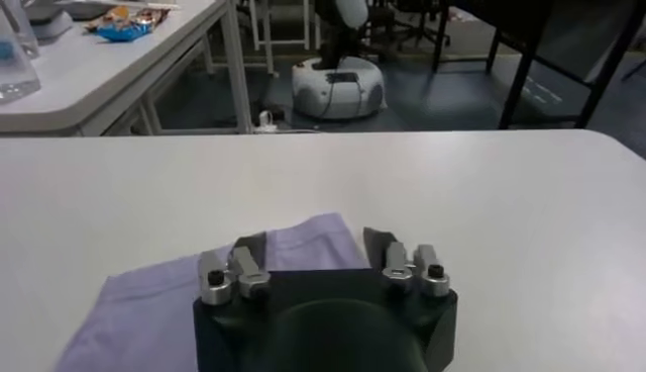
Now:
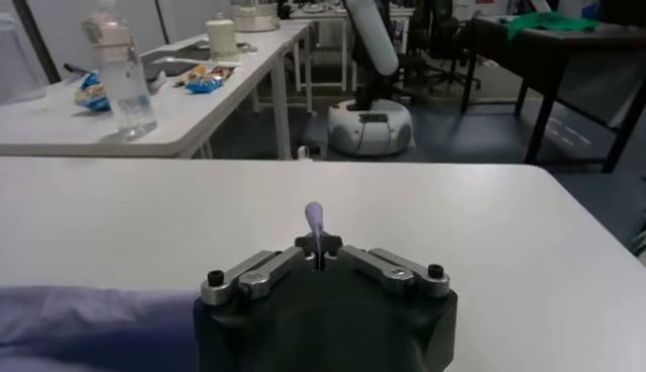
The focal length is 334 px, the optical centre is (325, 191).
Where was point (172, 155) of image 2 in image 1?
[68, 129]
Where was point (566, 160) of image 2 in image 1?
[541, 118]
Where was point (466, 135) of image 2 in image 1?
[439, 95]
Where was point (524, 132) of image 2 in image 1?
[496, 91]
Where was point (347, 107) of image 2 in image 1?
[313, 66]
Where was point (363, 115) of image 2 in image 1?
[331, 75]
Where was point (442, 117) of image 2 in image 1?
[413, 76]
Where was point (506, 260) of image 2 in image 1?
[629, 307]
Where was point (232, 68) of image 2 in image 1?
[166, 11]
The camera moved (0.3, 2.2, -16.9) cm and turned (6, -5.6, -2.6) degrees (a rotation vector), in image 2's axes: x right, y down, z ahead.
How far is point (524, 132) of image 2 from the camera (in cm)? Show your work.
In image 1: (496, 91)
Lens distortion: small
Corrected for the turn = (496, 91) rotated by (-6, 5.6, 2.6) degrees = (538, 132)
Shift in x = 538 - 524 = 14 px
Pixels from centre = 538 - 325 = 213 px
Depth = (focal length × move right - pixels from centre × move ahead) / shift = (334 × 0.3 - 213 × (-16.9)) / 14 = (100.2 - (-3599.7)) / 14 = 3699.9 / 14 = 264.3 cm
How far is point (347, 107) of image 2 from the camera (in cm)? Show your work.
In image 1: (313, 66)
Lens distortion: small
Corrected for the turn = (313, 66) rotated by (-6, 5.6, 2.6) degrees = (350, 105)
Shift in x = 350 - 347 = 3 px, too small to triangulate
Depth by eye ≈ 239.3 cm
